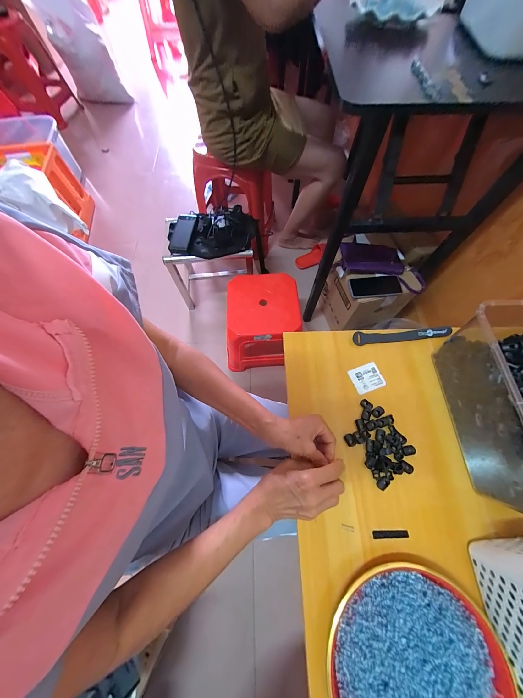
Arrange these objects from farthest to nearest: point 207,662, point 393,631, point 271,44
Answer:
1. point 271,44
2. point 207,662
3. point 393,631

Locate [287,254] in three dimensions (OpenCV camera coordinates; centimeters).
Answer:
(14.5, -52.5, 129.3)

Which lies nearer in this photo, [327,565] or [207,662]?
[327,565]

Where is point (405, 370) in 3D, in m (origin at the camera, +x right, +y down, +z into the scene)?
(0.286, 0.042, 0.464)

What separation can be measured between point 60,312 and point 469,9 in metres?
0.99

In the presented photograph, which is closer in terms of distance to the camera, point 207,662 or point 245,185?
point 207,662

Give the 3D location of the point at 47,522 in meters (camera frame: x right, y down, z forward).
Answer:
(-0.138, 0.112, 0.151)

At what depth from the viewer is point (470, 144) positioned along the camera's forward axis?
19.91 inches

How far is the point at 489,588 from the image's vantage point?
0.31 metres

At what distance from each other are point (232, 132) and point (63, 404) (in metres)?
0.90

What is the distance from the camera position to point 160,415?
26.3cm

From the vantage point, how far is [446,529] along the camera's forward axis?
0.36 meters

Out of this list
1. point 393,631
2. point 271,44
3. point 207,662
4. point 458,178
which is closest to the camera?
point 393,631

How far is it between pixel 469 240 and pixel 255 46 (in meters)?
0.78

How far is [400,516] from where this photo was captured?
363 millimetres

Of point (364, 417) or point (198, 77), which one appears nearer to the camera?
point (364, 417)

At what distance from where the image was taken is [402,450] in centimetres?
39.5

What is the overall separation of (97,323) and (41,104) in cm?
271.7

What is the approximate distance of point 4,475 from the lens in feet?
0.48

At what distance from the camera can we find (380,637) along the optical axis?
0.30 metres

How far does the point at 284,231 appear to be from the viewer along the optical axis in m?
1.19

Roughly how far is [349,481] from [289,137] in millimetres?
966

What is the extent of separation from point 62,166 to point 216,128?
942mm
